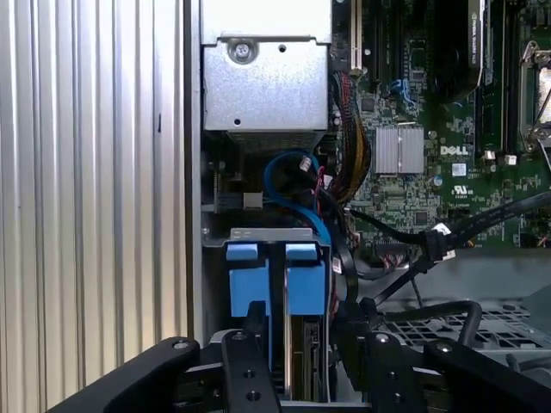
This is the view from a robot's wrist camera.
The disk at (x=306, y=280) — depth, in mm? Approx. 183 mm.
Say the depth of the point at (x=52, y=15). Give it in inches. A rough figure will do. Approx. 13 in.
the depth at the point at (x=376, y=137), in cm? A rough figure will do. Approx. 31 cm.
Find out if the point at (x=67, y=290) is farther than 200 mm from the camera Yes.
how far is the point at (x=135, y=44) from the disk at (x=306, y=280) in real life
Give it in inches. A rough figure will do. Approx. 12 in.
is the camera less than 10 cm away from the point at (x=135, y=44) No.
